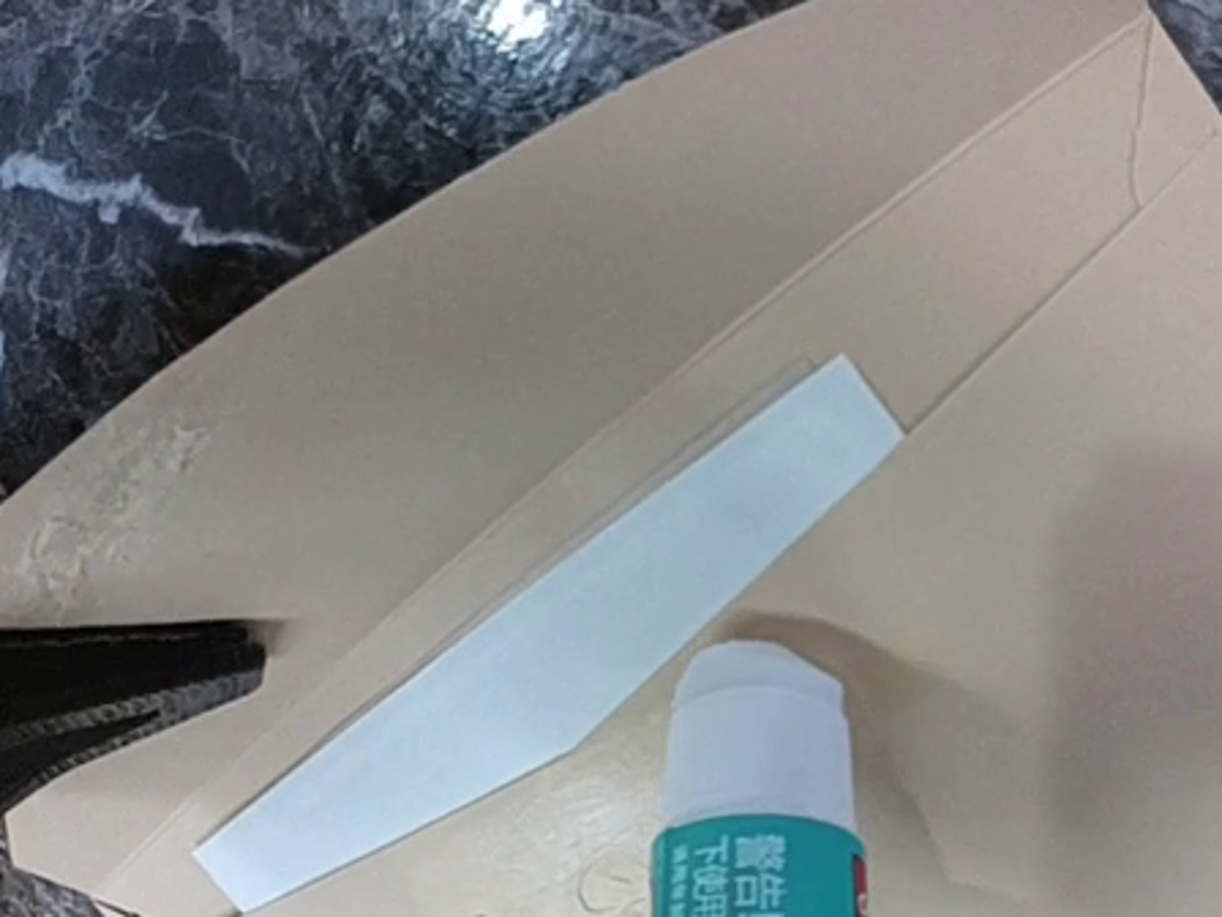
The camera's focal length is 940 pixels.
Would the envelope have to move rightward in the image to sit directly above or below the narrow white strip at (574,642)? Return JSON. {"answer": "no"}
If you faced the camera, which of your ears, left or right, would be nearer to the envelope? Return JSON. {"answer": "left"}
